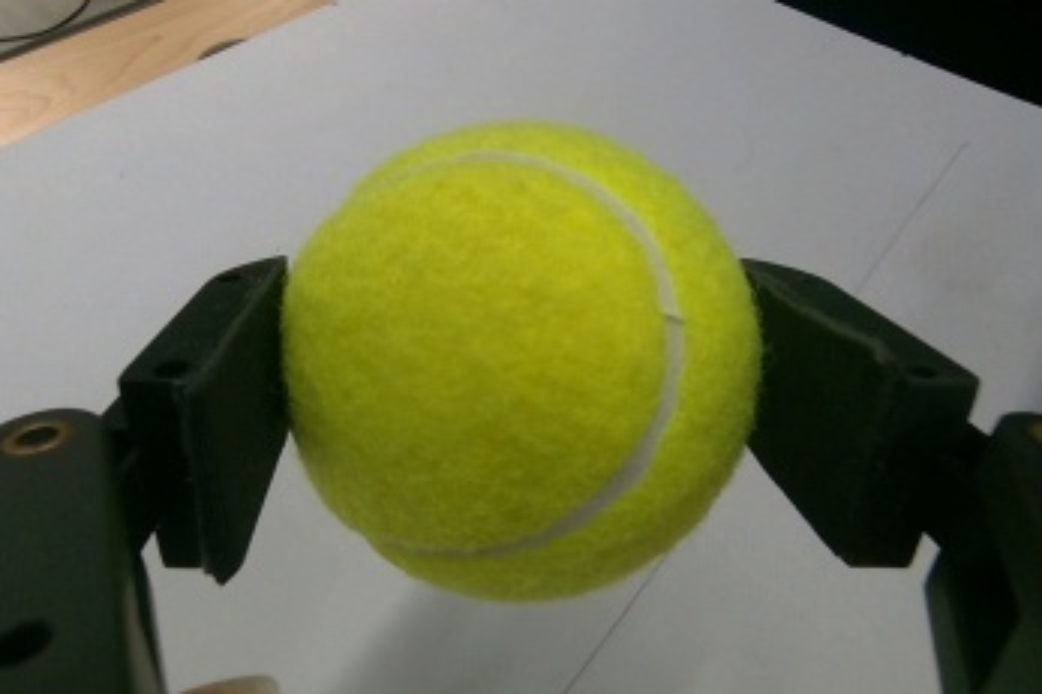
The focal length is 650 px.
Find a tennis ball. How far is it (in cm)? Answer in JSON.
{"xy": [524, 337], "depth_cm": 7.9}
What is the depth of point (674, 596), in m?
0.180
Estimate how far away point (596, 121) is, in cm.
30.7
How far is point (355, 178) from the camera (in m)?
0.274
